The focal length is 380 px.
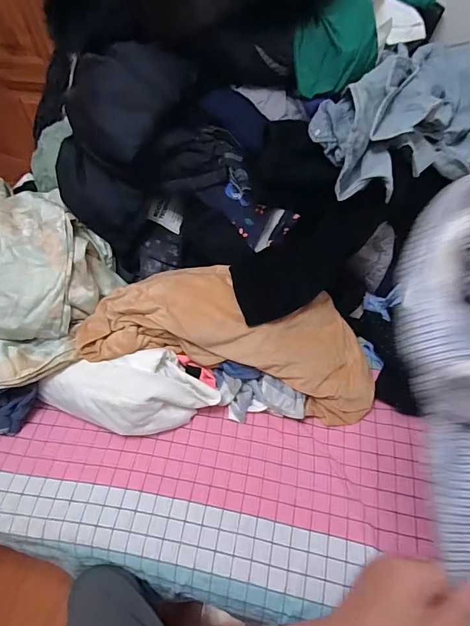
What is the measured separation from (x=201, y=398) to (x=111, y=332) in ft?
0.70

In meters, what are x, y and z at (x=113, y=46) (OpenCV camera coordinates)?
(-0.217, -0.472, 0.722)

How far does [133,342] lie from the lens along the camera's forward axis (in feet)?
2.35

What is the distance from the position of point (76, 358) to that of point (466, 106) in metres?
0.90

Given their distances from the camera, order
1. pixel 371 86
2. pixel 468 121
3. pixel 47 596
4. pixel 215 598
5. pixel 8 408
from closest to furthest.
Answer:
pixel 215 598 → pixel 371 86 → pixel 8 408 → pixel 468 121 → pixel 47 596

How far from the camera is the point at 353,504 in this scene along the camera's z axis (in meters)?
0.63

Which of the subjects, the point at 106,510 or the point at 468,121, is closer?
the point at 106,510

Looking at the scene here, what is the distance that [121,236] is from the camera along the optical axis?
32.19 inches

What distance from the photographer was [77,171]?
79.0 cm

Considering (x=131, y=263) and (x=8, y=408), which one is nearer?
(x=8, y=408)

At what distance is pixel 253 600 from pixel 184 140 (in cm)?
79.8

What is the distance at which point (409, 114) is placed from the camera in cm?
67.1

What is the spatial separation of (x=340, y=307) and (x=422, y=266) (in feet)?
1.54

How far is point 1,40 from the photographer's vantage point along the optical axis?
5.210 feet

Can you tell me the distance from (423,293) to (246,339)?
421 mm

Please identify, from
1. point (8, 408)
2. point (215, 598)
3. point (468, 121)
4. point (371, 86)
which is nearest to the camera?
point (215, 598)

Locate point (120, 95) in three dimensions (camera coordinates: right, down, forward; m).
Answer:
(-0.195, -0.369, 0.685)

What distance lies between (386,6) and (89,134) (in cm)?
65.0

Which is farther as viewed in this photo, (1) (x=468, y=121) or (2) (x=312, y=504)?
(1) (x=468, y=121)

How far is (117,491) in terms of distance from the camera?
25.84 inches

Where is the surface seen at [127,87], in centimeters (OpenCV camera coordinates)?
(-18.4, -38.1, 68.5)

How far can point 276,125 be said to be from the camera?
67.5 centimetres

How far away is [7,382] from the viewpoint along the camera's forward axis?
2.224 ft
